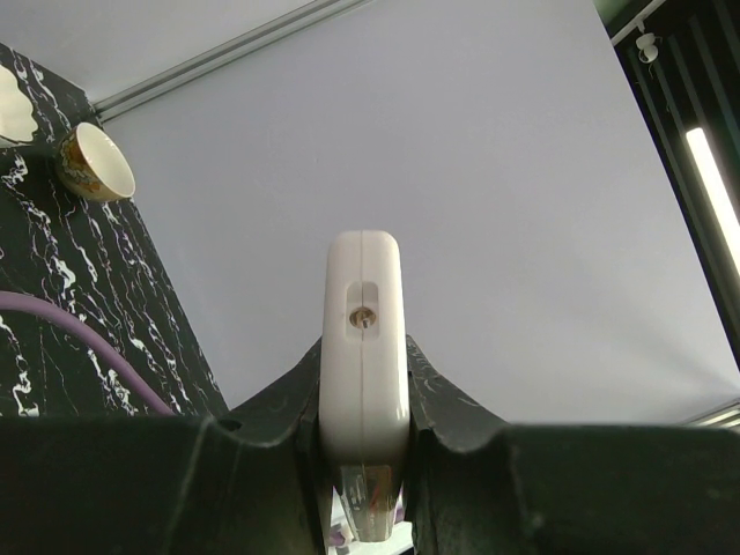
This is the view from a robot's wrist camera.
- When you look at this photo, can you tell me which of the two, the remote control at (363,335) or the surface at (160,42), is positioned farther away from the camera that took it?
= surface at (160,42)
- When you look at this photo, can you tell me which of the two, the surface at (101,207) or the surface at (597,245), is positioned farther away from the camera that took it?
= surface at (597,245)
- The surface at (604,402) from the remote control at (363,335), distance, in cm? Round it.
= 95
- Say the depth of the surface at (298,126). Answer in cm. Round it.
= 87
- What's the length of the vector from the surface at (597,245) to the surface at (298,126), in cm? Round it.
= 62
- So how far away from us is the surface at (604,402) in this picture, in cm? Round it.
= 88
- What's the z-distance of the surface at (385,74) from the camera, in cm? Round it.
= 87
